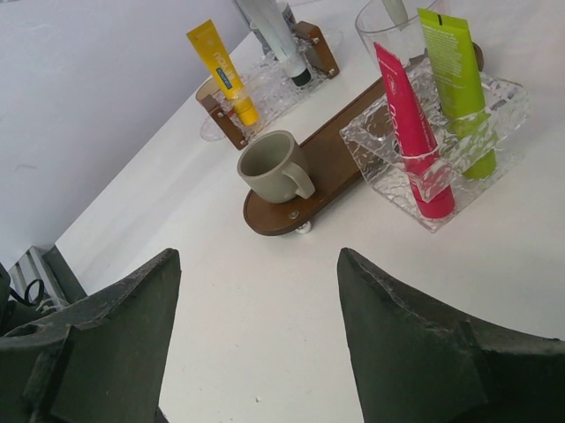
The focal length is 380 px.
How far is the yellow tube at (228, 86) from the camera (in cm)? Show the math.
Physical size: about 15.7 cm
Edge pixels: (198, 26), (251, 130)
Size in pixels = sqrt((251 - 198)^2 + (130 - 26)^2) = 117 px
Depth = focal length * physical size / size in pixels = 380 * 15.7 / 117 = 51.0 cm
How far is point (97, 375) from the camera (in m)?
0.07
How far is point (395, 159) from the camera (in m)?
0.29
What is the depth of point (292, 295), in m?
0.36
